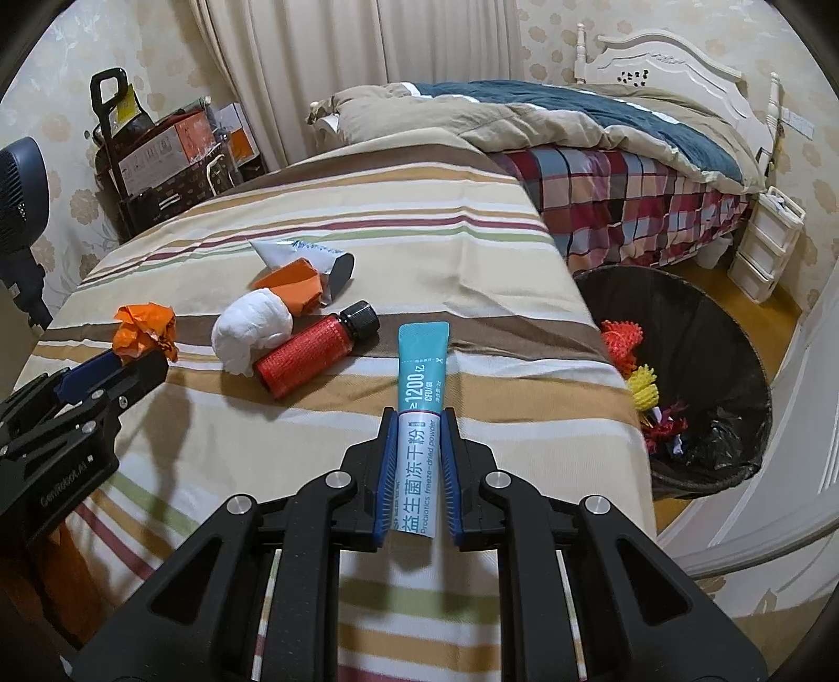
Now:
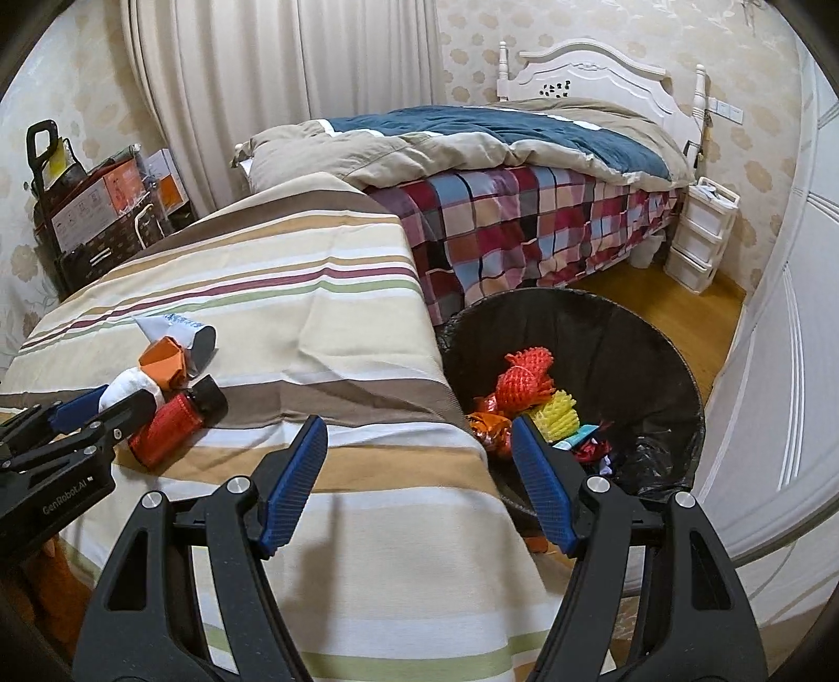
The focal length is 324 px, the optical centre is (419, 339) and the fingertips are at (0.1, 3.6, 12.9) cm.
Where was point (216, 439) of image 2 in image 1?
[368, 367]
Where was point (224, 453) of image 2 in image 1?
[379, 382]
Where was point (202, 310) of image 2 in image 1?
[325, 242]
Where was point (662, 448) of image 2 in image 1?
[733, 433]
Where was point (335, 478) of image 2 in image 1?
[518, 408]
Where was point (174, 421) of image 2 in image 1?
[323, 347]
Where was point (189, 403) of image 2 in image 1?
[343, 328]
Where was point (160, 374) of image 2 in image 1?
[293, 297]
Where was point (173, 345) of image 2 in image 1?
[309, 268]
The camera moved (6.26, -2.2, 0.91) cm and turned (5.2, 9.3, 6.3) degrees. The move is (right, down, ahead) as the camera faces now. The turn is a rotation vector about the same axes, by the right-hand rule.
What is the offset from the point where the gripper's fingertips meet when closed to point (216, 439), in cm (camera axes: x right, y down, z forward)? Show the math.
Same point in image 1: (368, 367)
Lens distortion: too large to triangulate
Depth: about 14.8 cm
Right of the camera: about -11.3 cm
Down from the camera: about 5.6 cm
Offset = (right, down, depth) - fingertips = (-11.3, 5.6, 14.8) - (0.1, 3.6, 12.9) = (-11.4, 2.0, 1.9) cm
Is that point where the fingertips would close? no
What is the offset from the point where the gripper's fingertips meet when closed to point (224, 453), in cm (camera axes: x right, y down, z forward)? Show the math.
Same point in image 1: (379, 382)
Lens distortion: too large to triangulate
Depth: about 14.2 cm
Right of the camera: about -10.4 cm
Down from the camera: about 6.1 cm
Offset = (right, down, depth) - fingertips = (-10.4, 6.1, 14.2) - (0.1, 3.6, 12.9) = (-10.5, 2.5, 1.3) cm
Is that point where the fingertips would close? no
